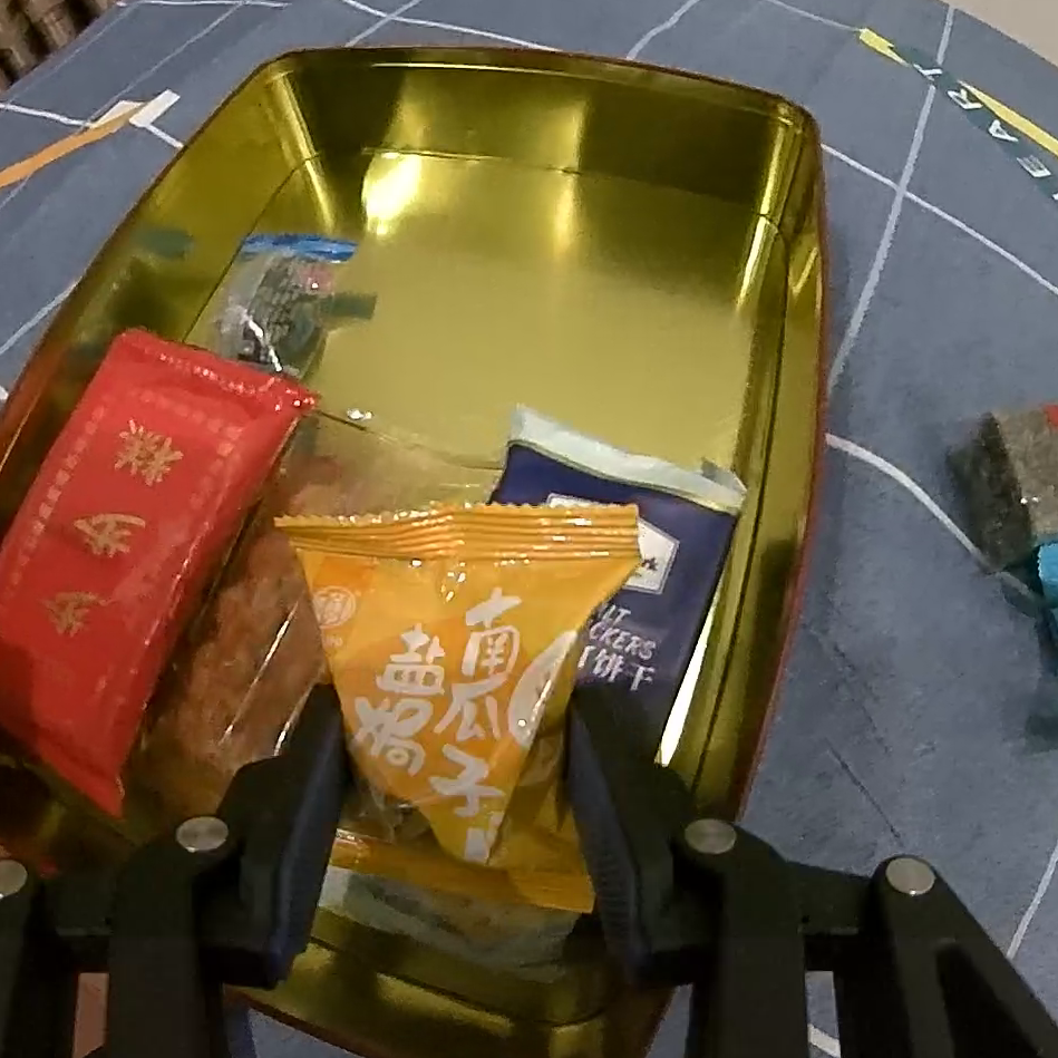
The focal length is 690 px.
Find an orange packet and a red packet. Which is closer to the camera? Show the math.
Orange packet: at (467, 644), depth ≈ 10.9 cm
Red packet: at (110, 555), depth ≈ 13.8 cm
Comparison: 10.9 < 13.8
Closer to the camera: orange packet
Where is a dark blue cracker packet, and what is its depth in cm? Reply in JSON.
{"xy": [668, 555], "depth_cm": 13.8}
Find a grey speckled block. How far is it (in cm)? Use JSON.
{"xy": [1036, 477], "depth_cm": 12.3}
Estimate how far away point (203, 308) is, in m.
0.199
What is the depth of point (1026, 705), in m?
0.125
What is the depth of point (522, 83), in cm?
17.5
